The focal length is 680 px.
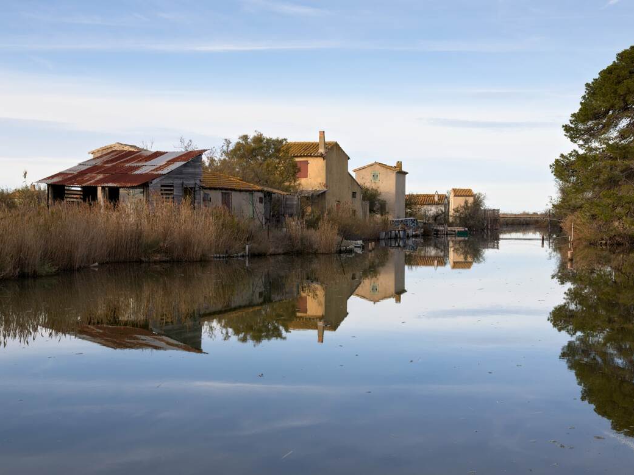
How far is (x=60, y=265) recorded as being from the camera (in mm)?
19868

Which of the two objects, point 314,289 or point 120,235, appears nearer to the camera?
point 314,289

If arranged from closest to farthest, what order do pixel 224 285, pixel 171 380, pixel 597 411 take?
pixel 597 411, pixel 171 380, pixel 224 285

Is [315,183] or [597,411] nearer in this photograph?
[597,411]

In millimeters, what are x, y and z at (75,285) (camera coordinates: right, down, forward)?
(-5875, 1163, 16588)

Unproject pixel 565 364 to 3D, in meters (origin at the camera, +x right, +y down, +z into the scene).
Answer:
(3.11, 1.59, 8.54)

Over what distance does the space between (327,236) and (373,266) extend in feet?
22.8

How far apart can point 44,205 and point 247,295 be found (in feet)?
37.1

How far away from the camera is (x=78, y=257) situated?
20.4m

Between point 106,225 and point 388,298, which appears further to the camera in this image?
point 106,225

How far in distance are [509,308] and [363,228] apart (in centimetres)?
3269

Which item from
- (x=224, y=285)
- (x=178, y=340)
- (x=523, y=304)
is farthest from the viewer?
(x=224, y=285)

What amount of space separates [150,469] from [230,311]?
831cm

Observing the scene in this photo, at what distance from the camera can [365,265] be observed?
2610cm

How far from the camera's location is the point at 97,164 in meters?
34.1

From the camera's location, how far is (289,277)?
20265 millimetres

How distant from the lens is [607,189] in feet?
105

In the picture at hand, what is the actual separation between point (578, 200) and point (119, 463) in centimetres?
3257

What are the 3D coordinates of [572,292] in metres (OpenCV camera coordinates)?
(6.19, 1.32, 16.57)

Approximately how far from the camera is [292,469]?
4890 mm

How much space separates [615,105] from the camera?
105ft

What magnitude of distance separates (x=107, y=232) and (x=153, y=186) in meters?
7.14

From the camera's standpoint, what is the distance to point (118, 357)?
29.1ft
